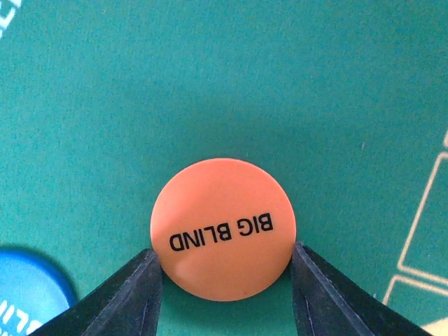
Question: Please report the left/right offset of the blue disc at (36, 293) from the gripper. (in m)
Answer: 0.064m to the left

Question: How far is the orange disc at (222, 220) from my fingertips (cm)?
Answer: 1.8cm

